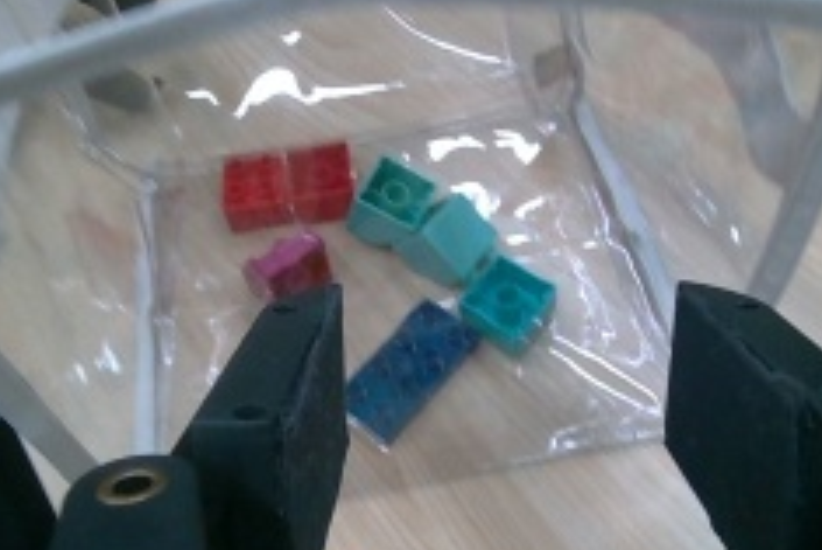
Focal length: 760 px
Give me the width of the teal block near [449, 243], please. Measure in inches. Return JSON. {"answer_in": 1.6}
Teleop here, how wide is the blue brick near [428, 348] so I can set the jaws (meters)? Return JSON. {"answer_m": 0.029}
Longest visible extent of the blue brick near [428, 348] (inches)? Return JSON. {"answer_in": 2.4}
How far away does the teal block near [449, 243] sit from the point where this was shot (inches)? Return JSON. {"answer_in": 13.7}
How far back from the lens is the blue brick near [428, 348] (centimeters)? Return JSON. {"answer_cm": 33.4}
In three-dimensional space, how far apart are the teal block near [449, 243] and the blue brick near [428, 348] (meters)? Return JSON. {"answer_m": 0.049}
